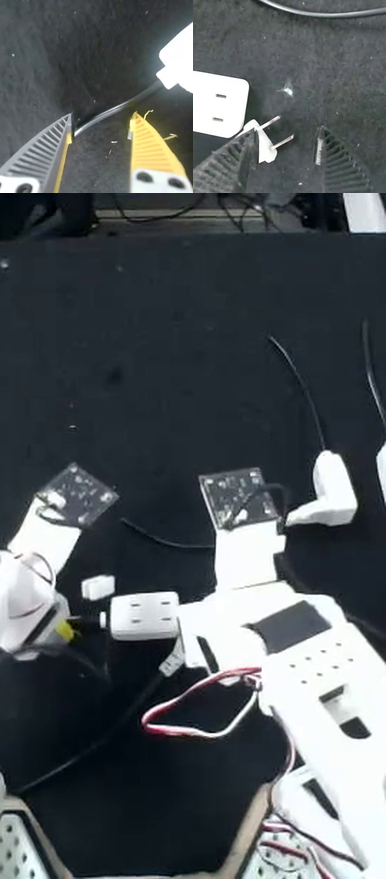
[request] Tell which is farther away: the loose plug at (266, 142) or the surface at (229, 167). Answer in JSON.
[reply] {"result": "loose plug at (266, 142)"}
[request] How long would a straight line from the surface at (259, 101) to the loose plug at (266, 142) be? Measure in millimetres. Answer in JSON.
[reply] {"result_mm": 23}
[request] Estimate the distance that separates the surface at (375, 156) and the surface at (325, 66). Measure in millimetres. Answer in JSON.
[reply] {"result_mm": 54}
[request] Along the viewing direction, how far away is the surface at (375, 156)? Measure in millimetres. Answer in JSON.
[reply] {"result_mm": 133}
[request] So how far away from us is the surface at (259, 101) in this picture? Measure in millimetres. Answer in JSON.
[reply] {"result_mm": 136}
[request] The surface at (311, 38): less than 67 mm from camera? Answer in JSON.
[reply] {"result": false}
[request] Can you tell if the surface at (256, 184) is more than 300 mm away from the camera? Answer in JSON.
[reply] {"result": false}
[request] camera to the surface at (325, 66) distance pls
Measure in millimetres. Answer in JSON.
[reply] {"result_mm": 131}
